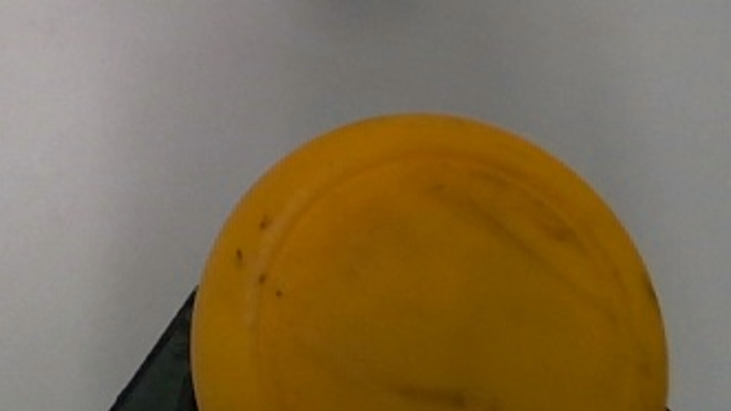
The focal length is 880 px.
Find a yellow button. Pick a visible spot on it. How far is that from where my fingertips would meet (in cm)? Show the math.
Where the fingertips would meet: pixel (346, 314), depth ≈ 10.0 cm
Yellow button: pixel (431, 359), depth ≈ 6.8 cm
Forward = object depth − fingertip depth = 6.8 − 10.0 = -3.2 cm
Right of the fingertips ≈ 0.4 cm
Down from the fingertips ≈ -0.4 cm
Distance = √(forward² + right² + down²) = √((-3.2)² + 0.4² + (-0.4)²) = 3.2 cm
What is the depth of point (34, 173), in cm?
17.2
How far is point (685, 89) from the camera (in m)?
0.195
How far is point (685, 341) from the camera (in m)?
0.176
